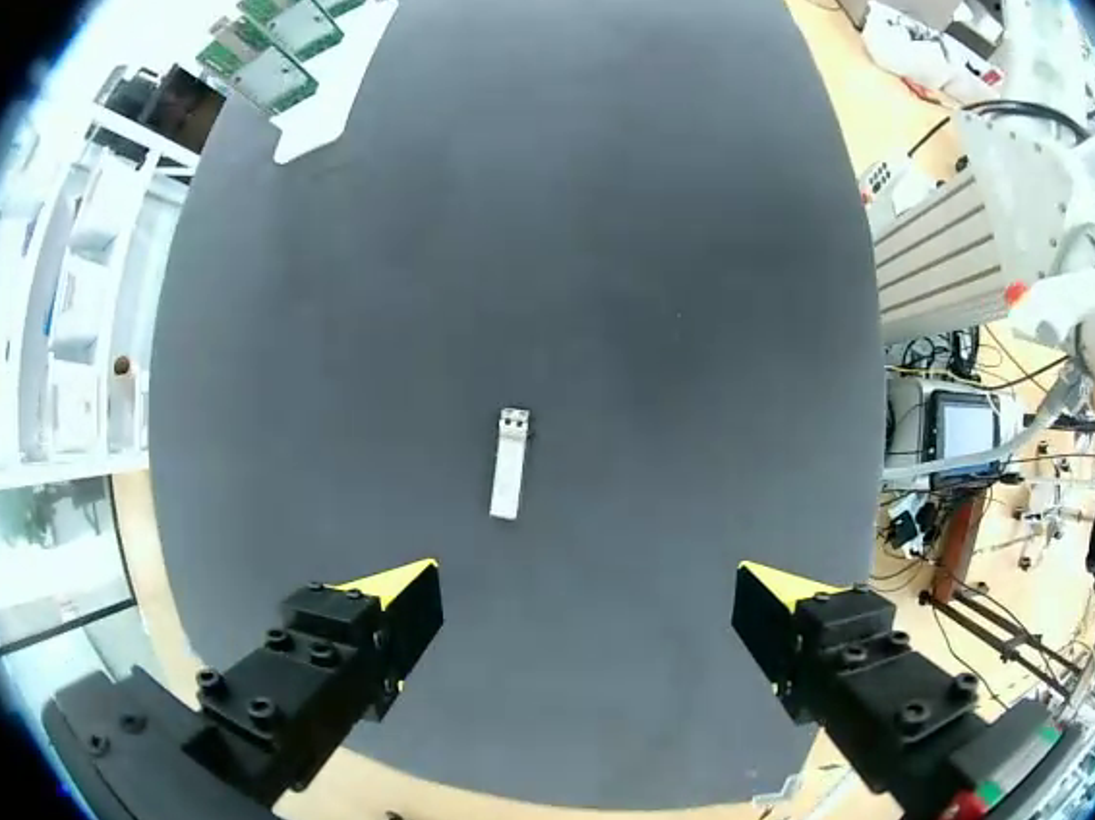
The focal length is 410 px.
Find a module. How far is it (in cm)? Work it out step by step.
Location: (511, 461)
Edge pixels: (504, 519), (515, 409)
Size in the image = √((515 − 504)² + (519 − 409)²) = 111 px
Actual size ≈ 5.8 cm
Distance from the camera = focal length × actual size ÷ size in the image = 410 × 5.8 ÷ 111 = 21.4 cm
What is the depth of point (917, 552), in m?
0.874
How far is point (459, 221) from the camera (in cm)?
21.6
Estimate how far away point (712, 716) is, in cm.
19.9
